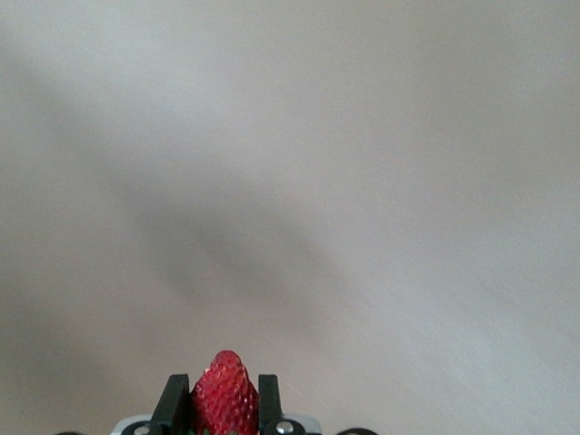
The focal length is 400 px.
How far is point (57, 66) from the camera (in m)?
0.331
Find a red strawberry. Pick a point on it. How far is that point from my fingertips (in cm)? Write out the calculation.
Where the fingertips would meet: pixel (223, 398), depth ≈ 16.4 cm
Red strawberry: pixel (222, 406), depth ≈ 13.9 cm
Ahead = object depth - fingertip depth = 13.9 - 16.4 = -2.5 cm
Right of the fingertips ≈ 0.1 cm
Down from the fingertips ≈ -0.6 cm
Distance = √(ahead² + right² + down²) = √((-2.5)² + 0.1² + (-0.6)²) = 2.6 cm
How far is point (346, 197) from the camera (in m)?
0.282
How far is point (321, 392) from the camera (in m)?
0.282
